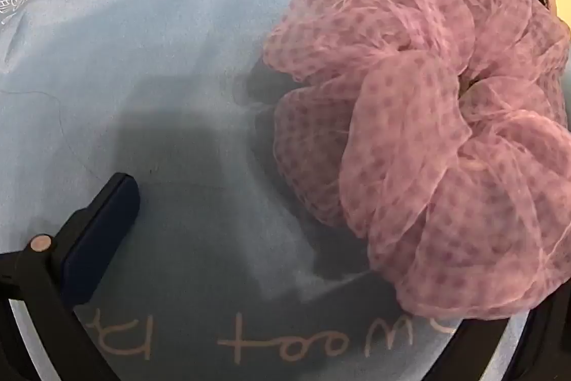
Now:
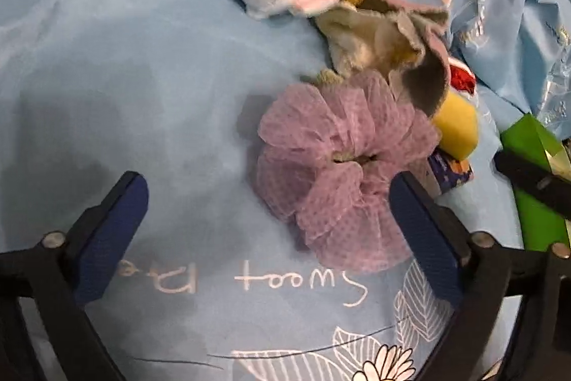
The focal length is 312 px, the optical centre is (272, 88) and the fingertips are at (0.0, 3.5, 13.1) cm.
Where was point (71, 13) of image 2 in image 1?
[38, 23]
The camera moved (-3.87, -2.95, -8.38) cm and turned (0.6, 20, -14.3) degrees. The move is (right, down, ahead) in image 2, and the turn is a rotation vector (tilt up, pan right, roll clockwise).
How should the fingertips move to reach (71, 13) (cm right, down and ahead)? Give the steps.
In image 1: (38, 23)
Lens distortion: too large to triangulate
Estimated depth ≈ 18.4 cm
Right of the camera ≈ -14.3 cm
Down from the camera ≈ -5.3 cm
From the fingertips = (right, down, depth) − fingertips = (-14.3, -5.3, 18.4) − (0.0, 3.5, 13.1) = (-14.3, -8.8, 5.3) cm
Between the fingers? no
